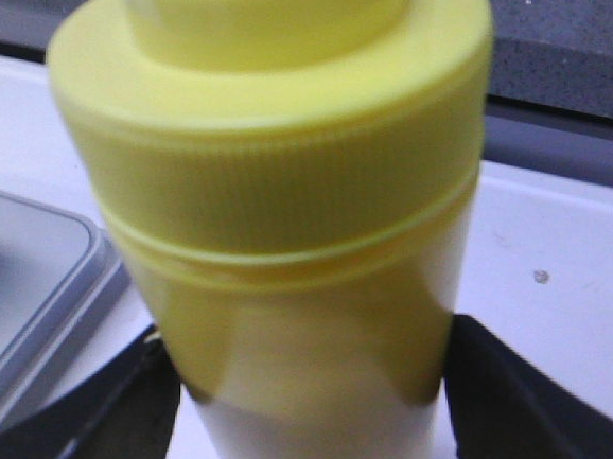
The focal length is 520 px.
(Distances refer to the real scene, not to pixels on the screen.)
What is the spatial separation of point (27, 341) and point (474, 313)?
0.22 metres

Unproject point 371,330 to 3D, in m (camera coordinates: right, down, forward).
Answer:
(0.010, 0.016, 0.082)

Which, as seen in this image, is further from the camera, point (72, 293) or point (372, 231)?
point (72, 293)

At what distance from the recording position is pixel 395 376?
9.3 centimetres

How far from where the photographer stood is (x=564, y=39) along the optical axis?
295 mm

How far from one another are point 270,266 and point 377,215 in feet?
0.05

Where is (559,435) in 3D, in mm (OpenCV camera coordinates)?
(34, 27, 71)

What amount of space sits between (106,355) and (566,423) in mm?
235

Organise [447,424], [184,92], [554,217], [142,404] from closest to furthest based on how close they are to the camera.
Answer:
[184,92], [142,404], [447,424], [554,217]

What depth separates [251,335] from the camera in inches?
3.05

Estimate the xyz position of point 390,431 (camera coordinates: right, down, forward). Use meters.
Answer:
(0.016, 0.039, 0.103)

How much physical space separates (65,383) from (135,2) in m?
0.23

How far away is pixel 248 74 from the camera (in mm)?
63

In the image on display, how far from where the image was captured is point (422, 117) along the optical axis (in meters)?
0.07

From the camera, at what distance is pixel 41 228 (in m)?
0.27

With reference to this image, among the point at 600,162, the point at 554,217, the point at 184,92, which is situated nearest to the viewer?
the point at 184,92

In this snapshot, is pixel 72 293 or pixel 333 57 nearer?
pixel 333 57

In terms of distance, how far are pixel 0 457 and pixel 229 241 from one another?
0.04 meters

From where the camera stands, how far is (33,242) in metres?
0.26

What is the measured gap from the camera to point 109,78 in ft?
0.22

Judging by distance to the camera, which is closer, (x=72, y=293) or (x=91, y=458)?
(x=91, y=458)

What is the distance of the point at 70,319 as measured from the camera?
0.25 metres

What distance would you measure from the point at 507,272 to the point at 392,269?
0.25 meters
